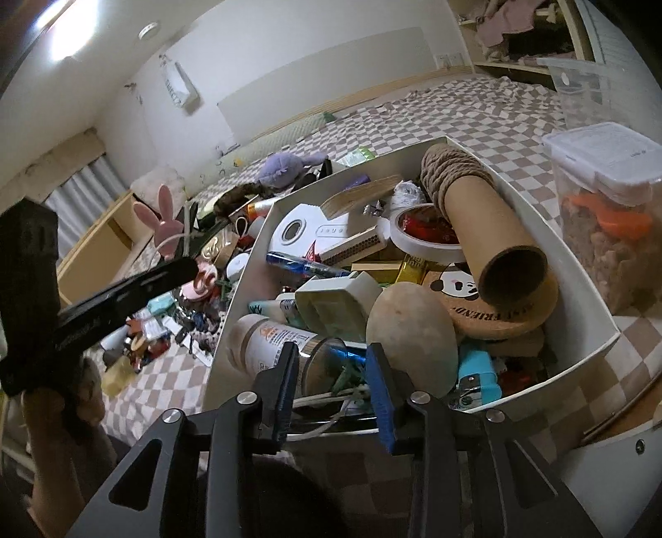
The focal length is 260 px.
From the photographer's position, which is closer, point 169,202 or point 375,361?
point 375,361

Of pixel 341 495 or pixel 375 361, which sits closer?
pixel 375 361

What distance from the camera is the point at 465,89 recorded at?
0.729 m

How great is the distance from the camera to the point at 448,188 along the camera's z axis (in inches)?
6.40

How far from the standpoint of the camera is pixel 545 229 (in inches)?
4.69

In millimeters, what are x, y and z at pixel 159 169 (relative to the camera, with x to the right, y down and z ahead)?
(-1023, -681, 1133)

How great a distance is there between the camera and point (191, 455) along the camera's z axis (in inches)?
2.27

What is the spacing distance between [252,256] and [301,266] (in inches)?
3.65

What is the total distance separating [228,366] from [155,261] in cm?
92.8

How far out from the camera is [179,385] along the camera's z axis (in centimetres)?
34.0

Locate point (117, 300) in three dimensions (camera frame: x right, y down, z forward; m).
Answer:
(-0.114, 0.008, 0.100)

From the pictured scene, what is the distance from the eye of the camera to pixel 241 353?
165 millimetres

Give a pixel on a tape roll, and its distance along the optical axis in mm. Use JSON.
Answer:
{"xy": [426, 231], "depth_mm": 193}

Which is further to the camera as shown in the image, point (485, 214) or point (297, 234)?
point (297, 234)

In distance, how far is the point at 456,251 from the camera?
0.524 ft

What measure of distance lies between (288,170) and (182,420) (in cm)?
69.0

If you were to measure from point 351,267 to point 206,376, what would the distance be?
27.7 cm

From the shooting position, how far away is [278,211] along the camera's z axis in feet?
1.147

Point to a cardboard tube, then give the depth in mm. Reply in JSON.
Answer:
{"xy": [488, 231], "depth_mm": 110}
